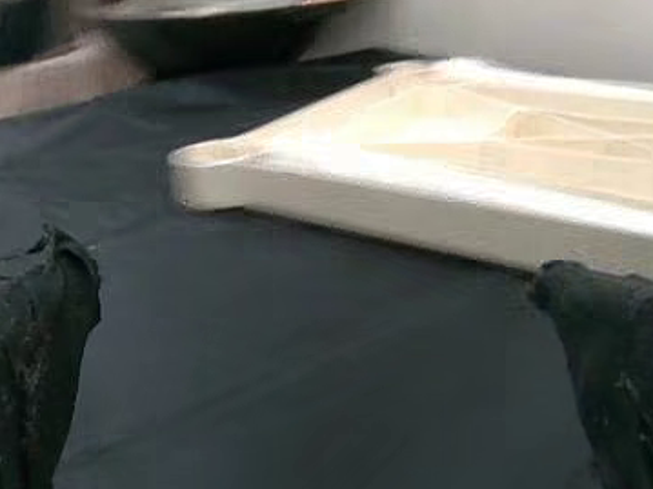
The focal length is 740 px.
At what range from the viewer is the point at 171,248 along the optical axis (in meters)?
0.473

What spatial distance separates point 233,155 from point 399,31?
1.848 ft

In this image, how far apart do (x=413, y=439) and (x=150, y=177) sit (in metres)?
0.354

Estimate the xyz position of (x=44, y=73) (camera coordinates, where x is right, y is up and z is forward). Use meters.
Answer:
(-0.428, 0.260, 1.077)

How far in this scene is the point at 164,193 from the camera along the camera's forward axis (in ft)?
1.826

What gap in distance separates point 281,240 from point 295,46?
50.2cm

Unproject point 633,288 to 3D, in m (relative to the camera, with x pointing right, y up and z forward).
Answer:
(0.036, -0.005, 0.090)

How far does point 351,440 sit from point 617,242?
0.186m

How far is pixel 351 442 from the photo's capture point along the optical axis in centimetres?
31.2

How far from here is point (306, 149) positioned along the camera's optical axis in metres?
0.518

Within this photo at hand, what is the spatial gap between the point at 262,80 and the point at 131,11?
0.630ft

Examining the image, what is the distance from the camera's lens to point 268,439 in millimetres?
314

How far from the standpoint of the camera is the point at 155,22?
34.13 inches

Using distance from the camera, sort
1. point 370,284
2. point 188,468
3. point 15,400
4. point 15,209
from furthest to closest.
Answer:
point 15,209 → point 370,284 → point 188,468 → point 15,400

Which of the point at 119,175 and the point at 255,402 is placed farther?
the point at 119,175

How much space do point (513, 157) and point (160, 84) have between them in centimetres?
46.5

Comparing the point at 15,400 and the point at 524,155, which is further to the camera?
the point at 524,155

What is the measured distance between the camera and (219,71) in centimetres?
90.8

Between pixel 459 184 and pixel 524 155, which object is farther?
pixel 524 155

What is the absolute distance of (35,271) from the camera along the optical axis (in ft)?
0.286

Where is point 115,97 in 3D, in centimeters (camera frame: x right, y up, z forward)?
(-24.1, 16.9, 81.9)

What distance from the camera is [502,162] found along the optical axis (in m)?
0.548

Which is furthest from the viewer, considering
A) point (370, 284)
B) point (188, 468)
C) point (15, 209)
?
point (15, 209)
